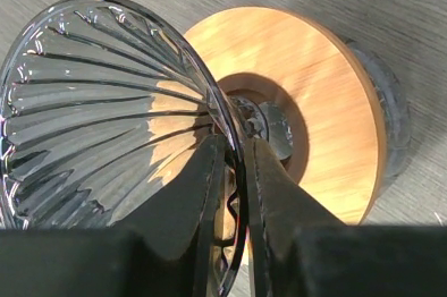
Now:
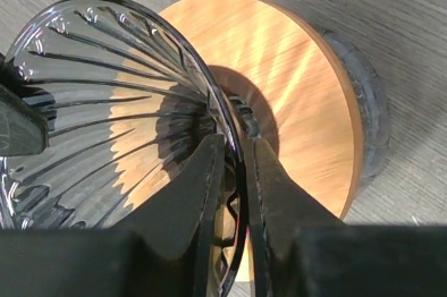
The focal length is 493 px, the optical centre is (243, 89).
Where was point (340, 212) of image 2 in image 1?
[364, 210]
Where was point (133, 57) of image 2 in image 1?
moved
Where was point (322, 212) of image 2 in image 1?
on the gripper
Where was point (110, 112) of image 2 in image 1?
moved
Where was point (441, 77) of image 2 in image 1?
out of view
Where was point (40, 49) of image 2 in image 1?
moved
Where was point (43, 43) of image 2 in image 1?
moved
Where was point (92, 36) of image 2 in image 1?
moved
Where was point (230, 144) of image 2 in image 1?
on the gripper
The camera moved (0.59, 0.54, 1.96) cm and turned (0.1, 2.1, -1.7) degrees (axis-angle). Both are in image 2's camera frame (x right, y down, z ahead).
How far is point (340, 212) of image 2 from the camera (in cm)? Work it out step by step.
Match in image 1: (364, 210)
Lens distortion: small
Corrected for the turn = (364, 210) rotated by (-0.1, -2.1, 1.7) degrees = (341, 213)
Disparity in x = 341 - 340 = 1 px, too small to triangulate
Depth by eye ~ 17.6 cm
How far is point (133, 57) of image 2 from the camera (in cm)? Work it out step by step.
Match in image 1: it moved, so can't triangulate
Depth by eye ~ 18.9 cm
